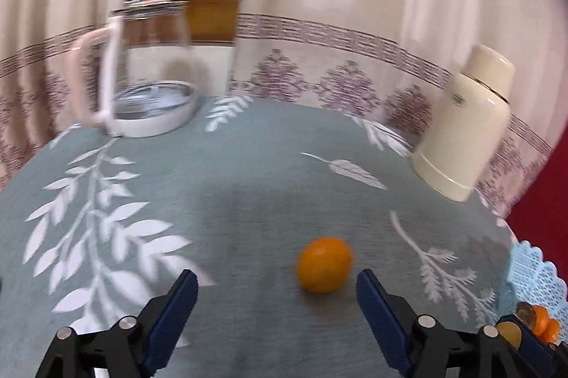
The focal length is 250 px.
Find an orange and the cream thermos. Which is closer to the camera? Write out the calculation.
Orange: at (324, 265), depth ≈ 15.7 cm
Cream thermos: at (464, 124), depth ≈ 25.2 cm
Comparison: 15.7 < 25.2
Answer: orange
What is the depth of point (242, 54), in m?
0.383
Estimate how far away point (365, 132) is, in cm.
39.7
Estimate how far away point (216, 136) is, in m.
0.307
